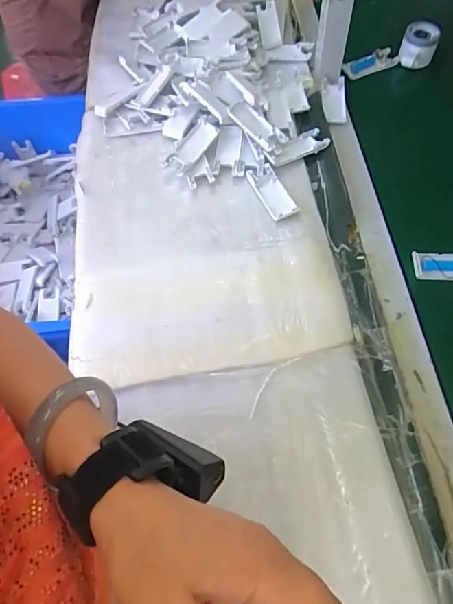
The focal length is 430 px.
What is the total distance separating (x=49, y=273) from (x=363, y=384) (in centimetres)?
62.0

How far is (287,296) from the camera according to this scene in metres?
0.57

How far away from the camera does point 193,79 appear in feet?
2.41

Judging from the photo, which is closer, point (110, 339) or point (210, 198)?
point (110, 339)

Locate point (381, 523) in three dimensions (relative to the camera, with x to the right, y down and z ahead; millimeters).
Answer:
(158, 226, 439)

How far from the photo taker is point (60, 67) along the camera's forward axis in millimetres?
1034

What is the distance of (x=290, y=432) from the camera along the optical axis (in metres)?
0.49

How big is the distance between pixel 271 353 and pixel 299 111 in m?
0.44

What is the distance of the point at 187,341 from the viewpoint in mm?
545

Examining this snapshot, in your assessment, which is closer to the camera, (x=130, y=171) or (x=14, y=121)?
(x=130, y=171)

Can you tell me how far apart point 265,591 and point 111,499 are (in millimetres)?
86

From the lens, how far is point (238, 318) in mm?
555

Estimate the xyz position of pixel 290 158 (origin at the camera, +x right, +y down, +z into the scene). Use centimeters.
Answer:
(10.2, -22.8, 68.2)

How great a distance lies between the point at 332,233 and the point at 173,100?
0.36 metres

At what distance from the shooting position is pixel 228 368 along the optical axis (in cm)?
52.7

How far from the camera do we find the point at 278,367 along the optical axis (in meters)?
0.53

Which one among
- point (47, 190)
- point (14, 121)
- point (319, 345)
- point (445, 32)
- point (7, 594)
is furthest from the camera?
point (47, 190)

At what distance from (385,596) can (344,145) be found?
0.61 metres

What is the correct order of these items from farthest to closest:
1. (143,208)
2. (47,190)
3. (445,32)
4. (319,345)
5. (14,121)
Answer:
(47,190) > (14,121) > (445,32) > (143,208) > (319,345)

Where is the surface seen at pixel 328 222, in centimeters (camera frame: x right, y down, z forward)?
(14.8, -11.5, 62.6)

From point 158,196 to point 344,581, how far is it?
54.5 centimetres

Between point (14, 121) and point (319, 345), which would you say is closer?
point (319, 345)

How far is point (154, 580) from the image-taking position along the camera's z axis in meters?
0.19
